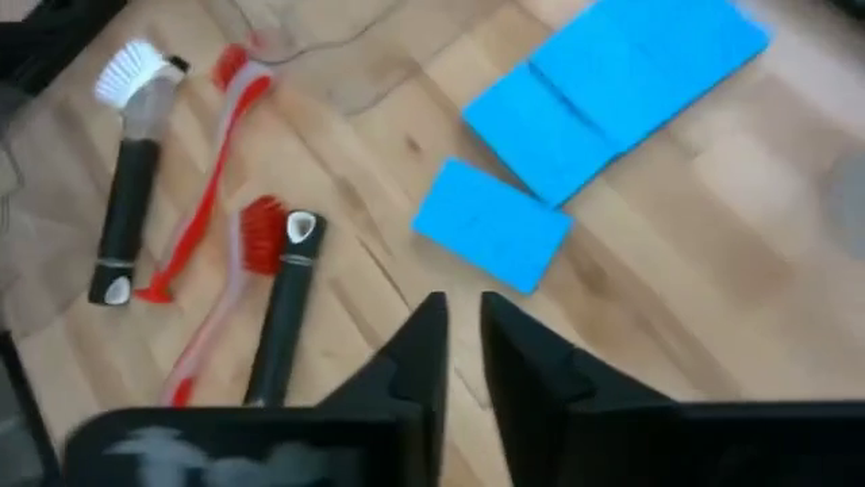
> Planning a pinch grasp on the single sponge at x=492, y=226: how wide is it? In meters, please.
0.06 meters
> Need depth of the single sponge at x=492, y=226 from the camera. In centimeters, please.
32 centimeters
